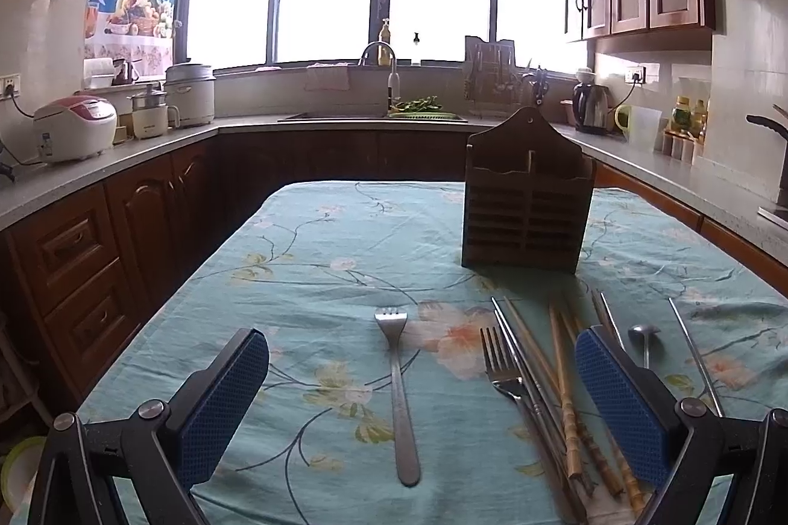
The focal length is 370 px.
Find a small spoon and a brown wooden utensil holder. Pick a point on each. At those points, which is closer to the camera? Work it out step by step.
Small spoon: at (645, 339), depth ≈ 29.2 cm
Brown wooden utensil holder: at (526, 195), depth ≈ 41.4 cm
Compare the depths: 29.2 < 41.4
Answer: small spoon
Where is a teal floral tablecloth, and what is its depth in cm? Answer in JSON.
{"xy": [327, 281], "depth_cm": 40.0}
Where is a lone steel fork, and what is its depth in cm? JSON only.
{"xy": [401, 381], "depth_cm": 26.6}
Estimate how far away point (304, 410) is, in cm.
23.0
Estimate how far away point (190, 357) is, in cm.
26.3
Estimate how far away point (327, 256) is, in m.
0.455
